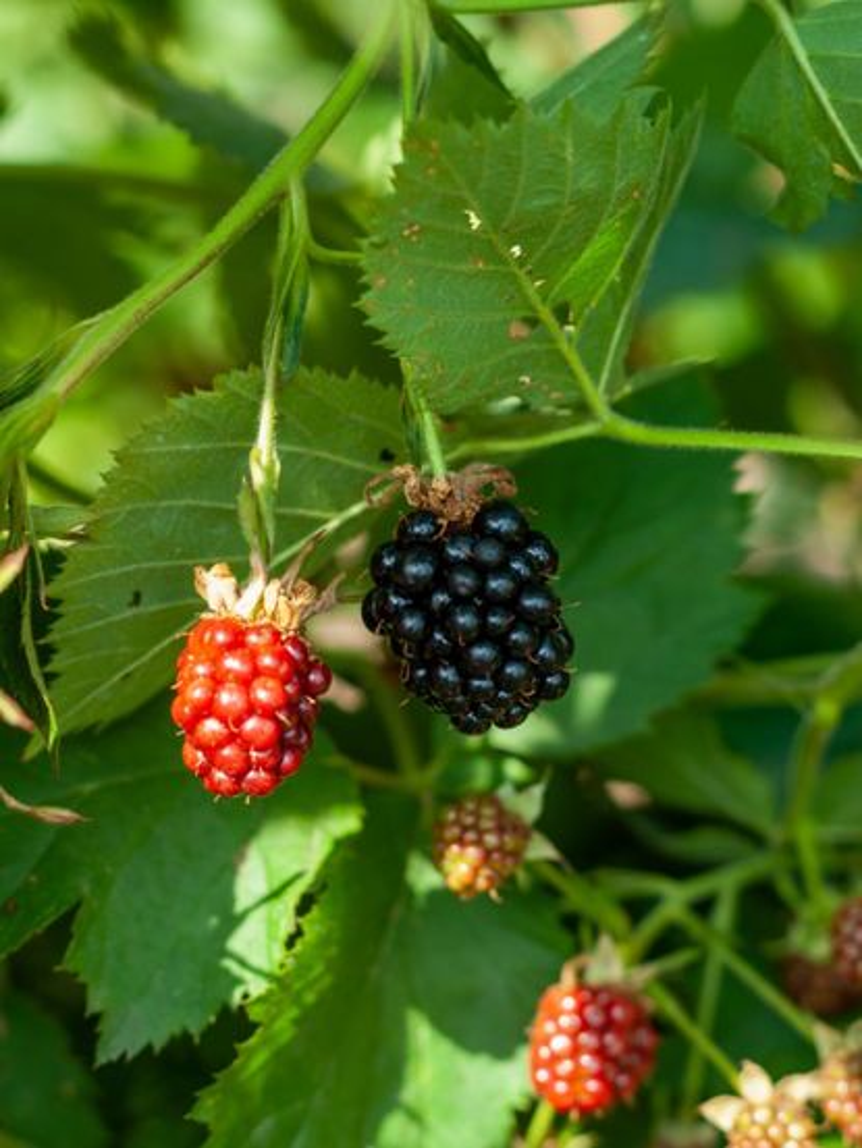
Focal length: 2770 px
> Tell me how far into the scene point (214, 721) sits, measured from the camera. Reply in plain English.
Depth: 249 millimetres.
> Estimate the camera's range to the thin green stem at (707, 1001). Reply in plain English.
Close to 320 millimetres.
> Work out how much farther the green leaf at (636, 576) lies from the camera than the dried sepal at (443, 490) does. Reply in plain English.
The gap is 79 millimetres.
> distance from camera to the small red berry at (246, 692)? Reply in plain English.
Depth: 248 millimetres.
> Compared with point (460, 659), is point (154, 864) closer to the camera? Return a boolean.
False
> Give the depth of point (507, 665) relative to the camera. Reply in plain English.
It's about 254 millimetres away.
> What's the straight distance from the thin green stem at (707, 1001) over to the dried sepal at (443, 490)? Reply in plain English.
Straight line: 90 millimetres.
